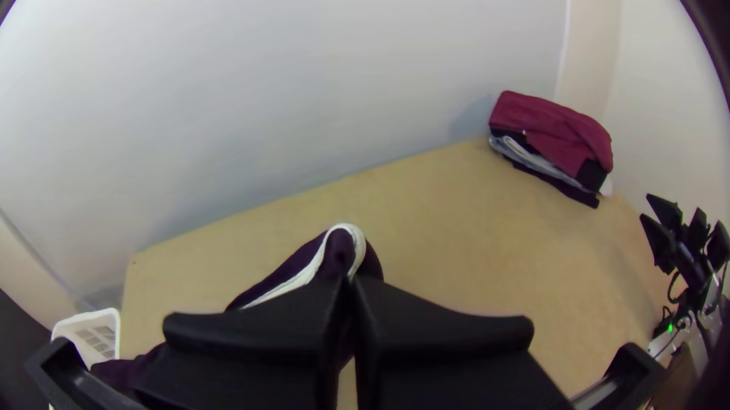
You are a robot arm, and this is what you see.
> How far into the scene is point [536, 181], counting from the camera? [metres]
0.475 m
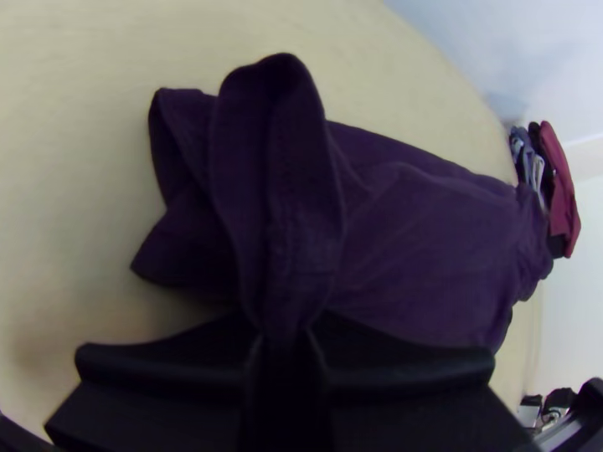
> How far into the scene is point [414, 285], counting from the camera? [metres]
0.160 m
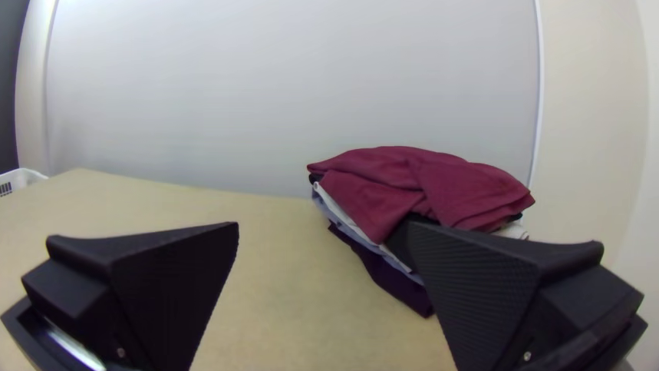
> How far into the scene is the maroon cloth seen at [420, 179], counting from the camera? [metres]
0.305 m
